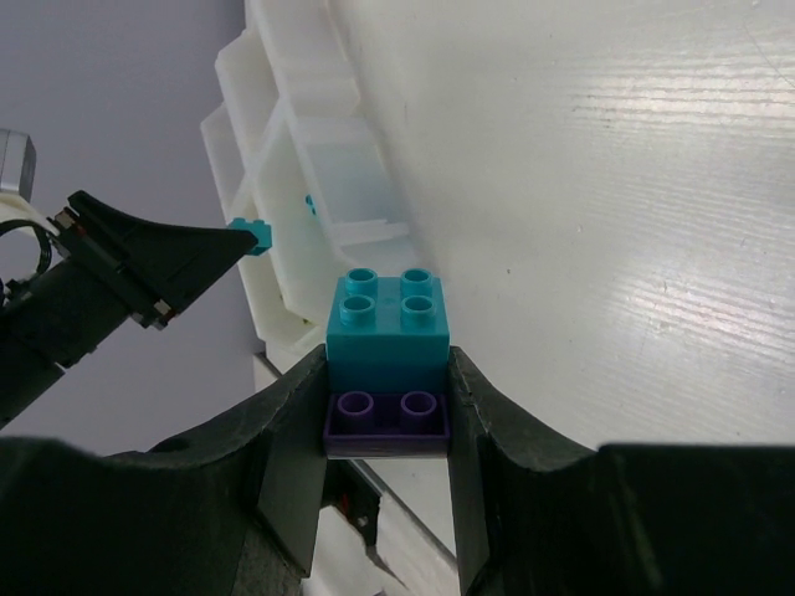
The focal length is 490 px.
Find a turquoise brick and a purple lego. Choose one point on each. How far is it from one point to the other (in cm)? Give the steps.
Turquoise brick: at (388, 335), depth ~ 12.2 cm
Purple lego: at (368, 425), depth ~ 12.0 cm
Difference across the image ~ 2.2 cm
Depth difference = 12.2 - 12.0 = 0.2 cm
Total distance = sqrt(difference across the image**2 + depth difference**2) = sqrt(2.2**2 + 0.2**2) = 2.2 cm
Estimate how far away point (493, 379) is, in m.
0.360
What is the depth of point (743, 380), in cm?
22.2
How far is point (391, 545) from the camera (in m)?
0.537
